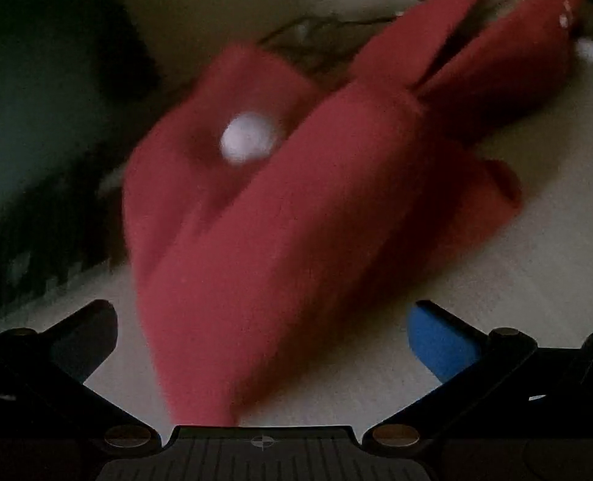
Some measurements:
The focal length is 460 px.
Comparing the surface at x=162, y=13 and the surface at x=462, y=248, the more distant object is the surface at x=162, y=13.
Measured from the camera, the closer of the surface at x=543, y=165 and the surface at x=394, y=25 is the surface at x=543, y=165.
Measured from the camera, the closer of the surface at x=476, y=217 and the surface at x=262, y=238 is the surface at x=262, y=238.
Relative to the camera, the surface at x=584, y=299 sits at a depth of 0.19 m.
